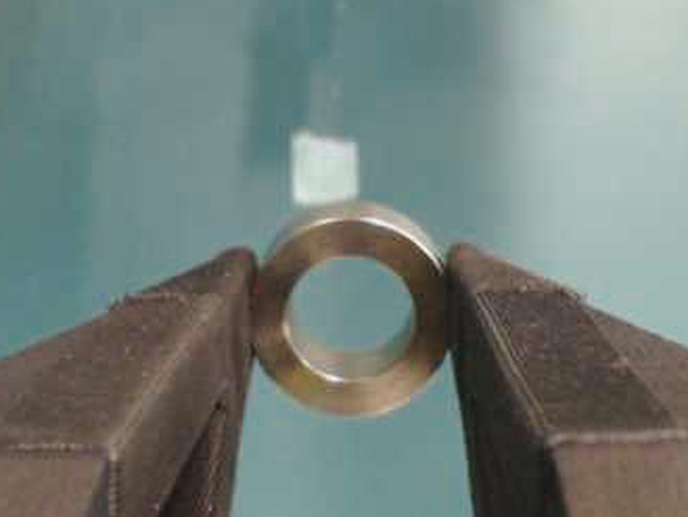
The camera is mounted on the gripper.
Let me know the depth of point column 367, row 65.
roughly 25.2 cm
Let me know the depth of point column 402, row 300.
roughly 24.1 cm
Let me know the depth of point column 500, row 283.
roughly 13.5 cm
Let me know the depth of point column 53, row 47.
roughly 24.9 cm
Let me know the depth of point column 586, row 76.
roughly 25.3 cm
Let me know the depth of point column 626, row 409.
roughly 9.1 cm
